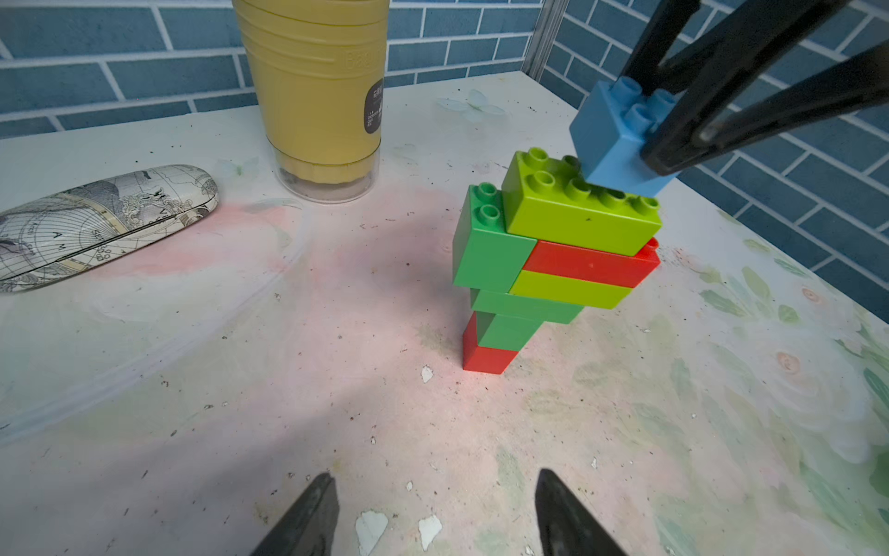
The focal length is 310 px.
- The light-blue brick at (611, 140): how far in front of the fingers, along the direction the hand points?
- About 4.9 cm along the axis.
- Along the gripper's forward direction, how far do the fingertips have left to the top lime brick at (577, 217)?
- About 6.4 cm, forward only.
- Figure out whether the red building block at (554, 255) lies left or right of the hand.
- right
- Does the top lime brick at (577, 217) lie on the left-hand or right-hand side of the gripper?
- Right, that's it.
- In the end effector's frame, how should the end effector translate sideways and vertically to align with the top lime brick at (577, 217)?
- The in-plane displacement from the gripper axis to the top lime brick at (577, 217) amounts to 5.8 cm to the right and 5.8 cm up.
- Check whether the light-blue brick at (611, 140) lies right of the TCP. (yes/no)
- Yes.
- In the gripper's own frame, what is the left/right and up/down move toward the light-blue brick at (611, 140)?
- The gripper should go 5.7 cm to the right and 8.5 cm up.
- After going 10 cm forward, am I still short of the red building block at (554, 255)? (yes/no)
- No.
